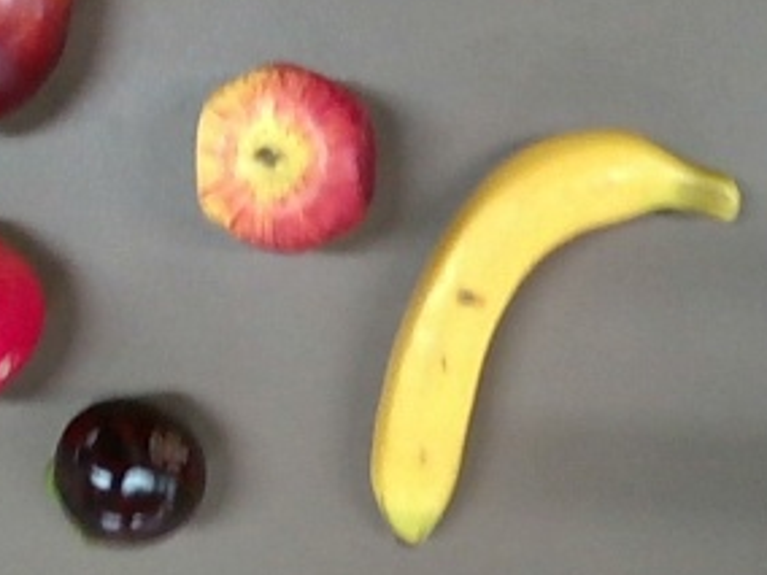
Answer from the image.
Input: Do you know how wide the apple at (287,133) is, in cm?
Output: 6.2 centimetres or so.
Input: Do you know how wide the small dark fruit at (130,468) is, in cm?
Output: 5.8 centimetres or so.
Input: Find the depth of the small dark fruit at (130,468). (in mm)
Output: Roughly 401 millimetres from the viewpoint.
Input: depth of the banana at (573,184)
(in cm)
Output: That's 39.1 centimetres.
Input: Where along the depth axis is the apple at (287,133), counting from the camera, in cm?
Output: I'd estimate 36.8 centimetres.
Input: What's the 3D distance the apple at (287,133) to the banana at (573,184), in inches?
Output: approx 4.3 inches
